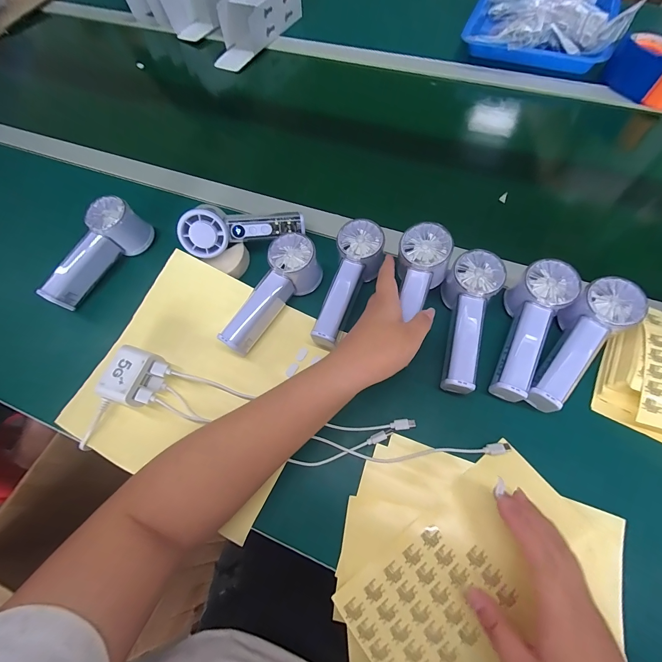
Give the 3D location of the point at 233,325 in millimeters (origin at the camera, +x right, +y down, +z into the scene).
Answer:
(-107, -6, 352)

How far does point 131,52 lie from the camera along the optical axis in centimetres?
114.6

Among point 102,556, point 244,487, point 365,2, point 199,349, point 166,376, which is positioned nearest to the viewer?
point 102,556

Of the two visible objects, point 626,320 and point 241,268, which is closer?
point 626,320

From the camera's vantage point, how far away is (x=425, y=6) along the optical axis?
745 millimetres

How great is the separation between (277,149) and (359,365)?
48.04 inches

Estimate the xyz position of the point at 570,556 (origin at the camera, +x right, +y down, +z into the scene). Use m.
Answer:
(0.181, 0.171, 0.234)

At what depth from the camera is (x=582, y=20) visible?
0.570 meters

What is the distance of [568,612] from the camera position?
203 mm

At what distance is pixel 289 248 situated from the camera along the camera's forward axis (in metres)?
0.371

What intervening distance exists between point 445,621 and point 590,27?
94.2cm

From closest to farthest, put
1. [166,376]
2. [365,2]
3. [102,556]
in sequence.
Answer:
[102,556] → [166,376] → [365,2]

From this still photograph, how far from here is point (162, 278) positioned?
0.400m

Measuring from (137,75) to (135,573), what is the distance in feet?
5.481

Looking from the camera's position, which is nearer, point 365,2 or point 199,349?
point 199,349

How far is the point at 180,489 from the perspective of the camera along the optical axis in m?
0.259

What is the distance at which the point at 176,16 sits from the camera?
0.701 meters

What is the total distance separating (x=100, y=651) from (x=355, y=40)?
1.121m

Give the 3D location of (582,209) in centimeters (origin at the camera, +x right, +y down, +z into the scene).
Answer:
(88.3, -42.6, 108.5)

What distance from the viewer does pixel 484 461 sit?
308mm

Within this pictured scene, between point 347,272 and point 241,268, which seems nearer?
point 347,272

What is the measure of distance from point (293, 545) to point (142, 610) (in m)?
0.119

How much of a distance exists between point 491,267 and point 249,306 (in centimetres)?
27.0
